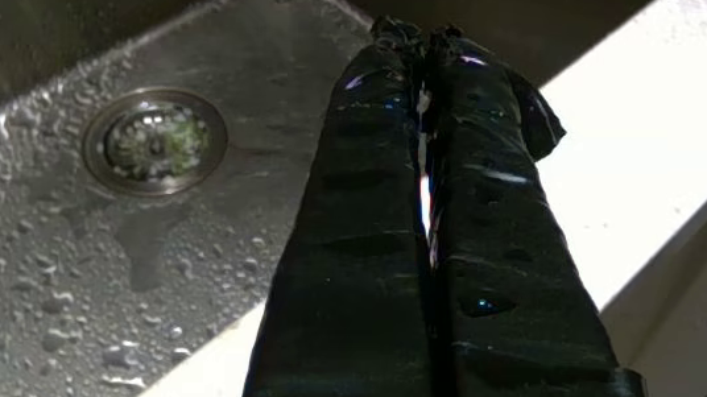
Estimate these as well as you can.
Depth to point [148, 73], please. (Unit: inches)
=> 29.4 inches
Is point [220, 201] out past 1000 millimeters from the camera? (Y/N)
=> N
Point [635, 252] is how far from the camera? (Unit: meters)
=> 0.391 meters
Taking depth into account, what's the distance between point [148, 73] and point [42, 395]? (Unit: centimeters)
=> 30.2 centimeters
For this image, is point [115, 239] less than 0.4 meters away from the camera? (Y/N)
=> N
